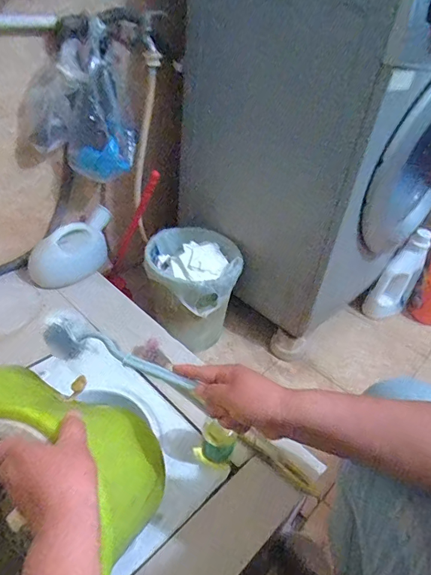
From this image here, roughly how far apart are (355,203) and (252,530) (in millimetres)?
814

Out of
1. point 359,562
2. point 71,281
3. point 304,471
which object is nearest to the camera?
point 359,562

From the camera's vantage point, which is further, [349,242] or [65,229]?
[349,242]

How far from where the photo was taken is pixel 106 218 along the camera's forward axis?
1.127 metres

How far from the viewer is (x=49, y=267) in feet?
3.347

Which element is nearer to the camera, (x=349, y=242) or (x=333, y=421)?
(x=333, y=421)

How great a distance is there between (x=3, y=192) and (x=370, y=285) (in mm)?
1059

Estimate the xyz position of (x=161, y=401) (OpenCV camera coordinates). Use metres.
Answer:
(-0.108, 0.228, 0.818)

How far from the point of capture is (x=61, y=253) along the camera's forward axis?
102.7cm

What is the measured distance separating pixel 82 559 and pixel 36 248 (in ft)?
2.949

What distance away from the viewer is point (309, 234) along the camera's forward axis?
1.090 meters

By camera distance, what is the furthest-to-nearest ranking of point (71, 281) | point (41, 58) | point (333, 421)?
point (71, 281)
point (41, 58)
point (333, 421)

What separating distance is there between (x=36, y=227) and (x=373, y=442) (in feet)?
3.173

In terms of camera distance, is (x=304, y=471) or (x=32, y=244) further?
(x=32, y=244)

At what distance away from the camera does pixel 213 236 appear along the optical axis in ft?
3.815

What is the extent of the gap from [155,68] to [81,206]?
1.405 feet

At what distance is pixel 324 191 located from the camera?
1.042 m

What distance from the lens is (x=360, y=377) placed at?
1175mm

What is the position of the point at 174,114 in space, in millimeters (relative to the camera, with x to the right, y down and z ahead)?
(-109, -462, 1092)

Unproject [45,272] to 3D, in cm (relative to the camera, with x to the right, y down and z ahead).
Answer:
(-42.2, -3.7, 101.9)

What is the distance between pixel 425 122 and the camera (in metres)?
1.038

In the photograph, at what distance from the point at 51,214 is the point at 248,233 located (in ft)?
1.813

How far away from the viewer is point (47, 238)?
1062 mm
